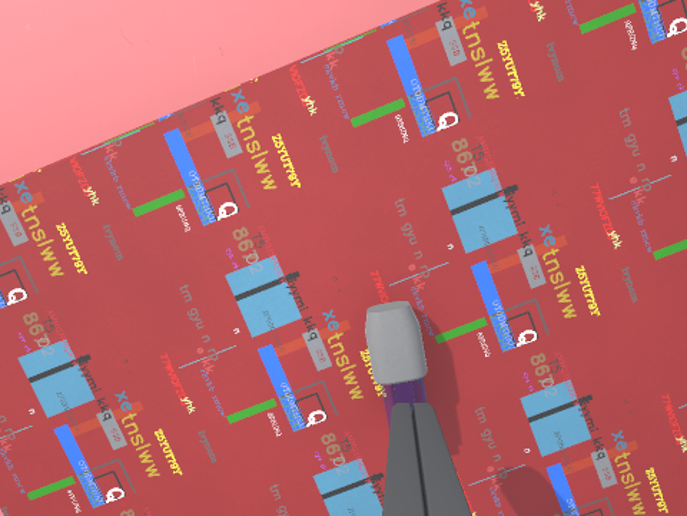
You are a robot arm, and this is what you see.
The book seen at column 435, row 184 appears at a camera distance of 153 millimetres.
In this image, the depth of the plug seen at column 397, row 353 is roughly 148 millimetres.
The surface at column 95, row 159 sits 154 millimetres from the camera.
The plug seen at column 397, row 353 and the book seen at column 435, row 184 sit about 47 millimetres from each other.
From where the picture was taken, the surface at column 630, row 402 is about 162 millimetres away.
Between the surface at column 484, row 209 and the surface at column 564, row 271, the distance is 29 millimetres.
In camera coordinates, the surface at column 332, row 102 has a depth of 151 millimetres.
The distance of the surface at column 352, row 159 from the surface at column 540, row 271 is about 61 millimetres.
